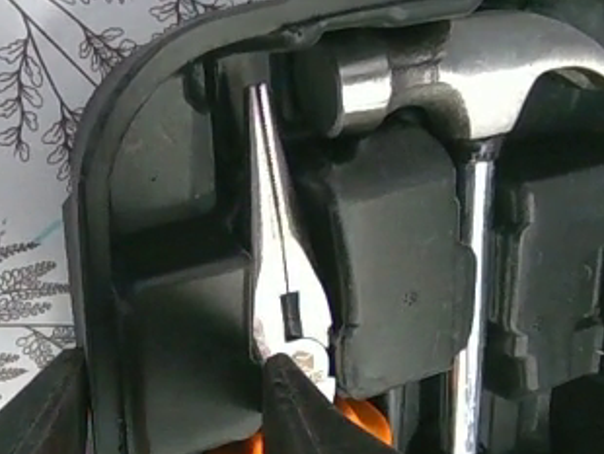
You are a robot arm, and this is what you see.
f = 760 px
Query: Camera-to-point at (225, 156) range? A rough figure will do. Reply in plain English.
Result: Looks like 148mm.
Query: Where along the depth axis is the point at (382, 90), counting from the camera? A rough figure will do. Reply in plain English.
Result: That's 147mm.
Query: Distance of the point at (347, 22) from the lens? A rough figure will do. Reply in plain English.
Result: The depth is 140mm.
Query: Say the depth of the point at (82, 135). A rough figure will do. Reply in plain English.
Result: Looks like 127mm.
Query: Depth to the point at (221, 86), please. A rough figure will do. Reply in plain English.
Result: Looks like 145mm.
